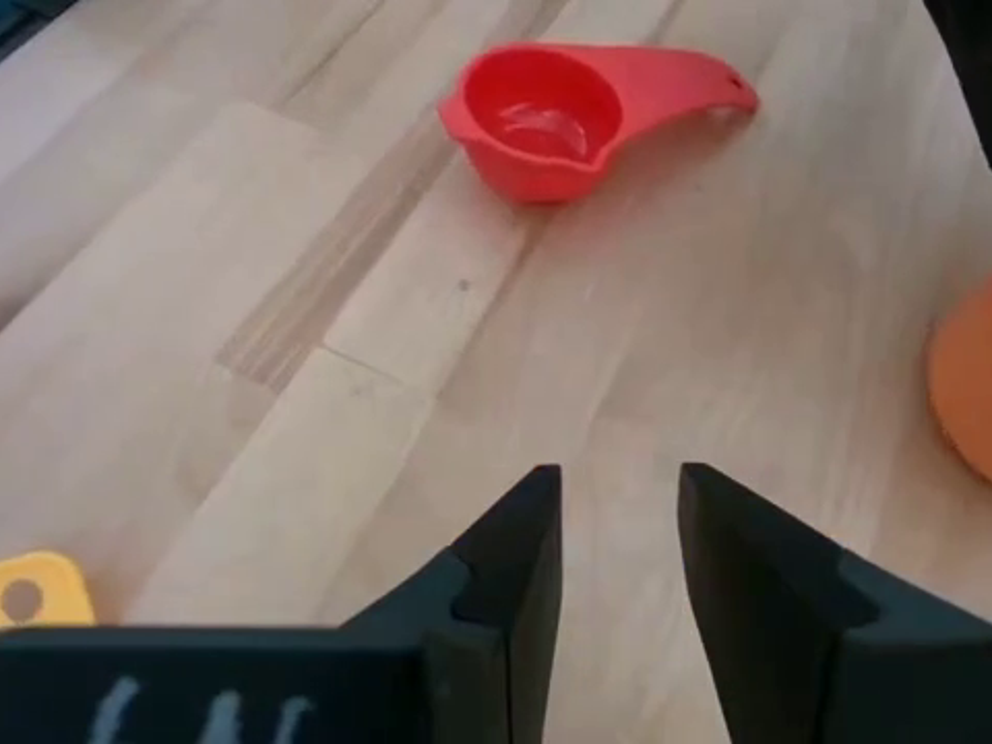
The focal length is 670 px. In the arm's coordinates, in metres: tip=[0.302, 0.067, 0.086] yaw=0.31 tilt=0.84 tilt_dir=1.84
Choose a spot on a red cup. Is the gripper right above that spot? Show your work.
Red cup: pixel (550, 125)
Going straight down, the gripper lands at: (576, 591)
Offset right in the picture: about -0.008 m
Offset up in the picture: about 0.168 m
Picture right, in the arm's axes = (cos(yaw), sin(yaw)) = (cos(0.31), sin(0.31)) = (0.952, 0.305)
Picture up, in the arm's axes = (-sin(yaw), cos(yaw)) = (-0.305, 0.952)
Move = offset right * picture right + offset up * picture up = -0.008 * (0.952, 0.305) + 0.168 * (-0.305, 0.952) = (-0.059, 0.157) m
New position = tip + move = (0.302, 0.067) + (-0.059, 0.157) = (0.243, 0.224) m
Length of the move = sqrt((-0.059)^2 + 0.157^2) = 0.168 m
Lined up (within 0.02 m)? 0.168 >= 0.02, so no
